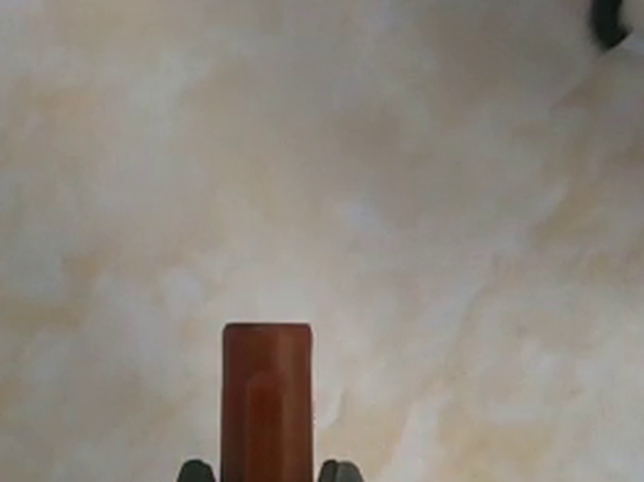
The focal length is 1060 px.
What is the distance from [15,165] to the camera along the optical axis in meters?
0.357

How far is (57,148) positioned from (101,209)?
1.00 inches

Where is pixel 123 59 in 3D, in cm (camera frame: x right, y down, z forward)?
(-6.8, -6.1, 36.5)

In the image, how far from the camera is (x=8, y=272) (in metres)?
0.354

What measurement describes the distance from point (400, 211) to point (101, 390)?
12.0 centimetres

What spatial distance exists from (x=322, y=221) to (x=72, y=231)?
0.085 meters

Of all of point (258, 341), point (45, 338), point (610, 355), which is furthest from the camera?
point (610, 355)

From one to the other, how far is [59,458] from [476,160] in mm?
177

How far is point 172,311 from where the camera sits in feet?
1.180

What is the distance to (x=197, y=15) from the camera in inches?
14.55

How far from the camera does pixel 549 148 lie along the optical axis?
1.251 feet

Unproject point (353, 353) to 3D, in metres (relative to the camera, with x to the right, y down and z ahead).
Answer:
(0.011, 0.039, 0.366)

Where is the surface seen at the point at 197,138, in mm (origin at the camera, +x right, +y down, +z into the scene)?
(-43, -34, 366)

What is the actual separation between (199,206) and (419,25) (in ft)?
0.326

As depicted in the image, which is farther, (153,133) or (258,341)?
(153,133)

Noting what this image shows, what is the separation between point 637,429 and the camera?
1.237 feet

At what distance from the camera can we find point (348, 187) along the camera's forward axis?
0.371m

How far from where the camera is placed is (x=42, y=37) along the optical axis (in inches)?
14.26

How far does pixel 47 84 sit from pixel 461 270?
155mm

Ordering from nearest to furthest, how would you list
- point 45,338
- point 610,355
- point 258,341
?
point 258,341, point 45,338, point 610,355

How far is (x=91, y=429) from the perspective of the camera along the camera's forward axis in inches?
13.89
